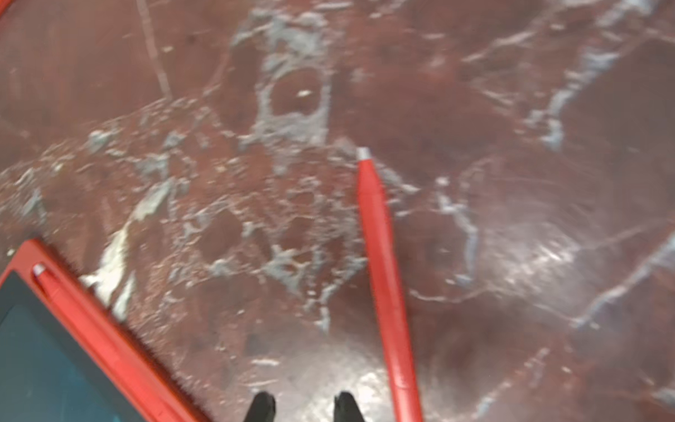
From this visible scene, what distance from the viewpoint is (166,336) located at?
145mm

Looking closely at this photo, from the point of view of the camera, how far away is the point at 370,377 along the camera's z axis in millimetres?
137

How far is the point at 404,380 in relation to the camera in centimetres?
13.2

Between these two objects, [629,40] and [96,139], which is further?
[96,139]

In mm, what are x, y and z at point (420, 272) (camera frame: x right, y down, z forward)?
(27, 19, 131)

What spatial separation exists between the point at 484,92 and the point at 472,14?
23 millimetres

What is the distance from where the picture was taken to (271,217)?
0.14 m

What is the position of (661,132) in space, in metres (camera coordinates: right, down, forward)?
(0.093, -0.022, 0.119)

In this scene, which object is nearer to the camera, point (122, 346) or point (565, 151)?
point (565, 151)

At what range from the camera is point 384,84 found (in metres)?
0.13

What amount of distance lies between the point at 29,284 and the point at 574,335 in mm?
202

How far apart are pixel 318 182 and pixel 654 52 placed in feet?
0.34

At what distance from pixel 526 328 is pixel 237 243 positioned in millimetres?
101

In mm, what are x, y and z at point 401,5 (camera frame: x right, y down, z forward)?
(20, -62, 123)

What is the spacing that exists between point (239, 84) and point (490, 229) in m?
0.10

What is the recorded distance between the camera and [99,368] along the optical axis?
146mm

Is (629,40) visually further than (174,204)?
No

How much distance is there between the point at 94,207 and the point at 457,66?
0.14m

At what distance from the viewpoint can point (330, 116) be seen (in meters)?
0.13

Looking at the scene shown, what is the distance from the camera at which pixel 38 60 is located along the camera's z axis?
0.457ft

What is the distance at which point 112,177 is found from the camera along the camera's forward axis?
0.14 metres
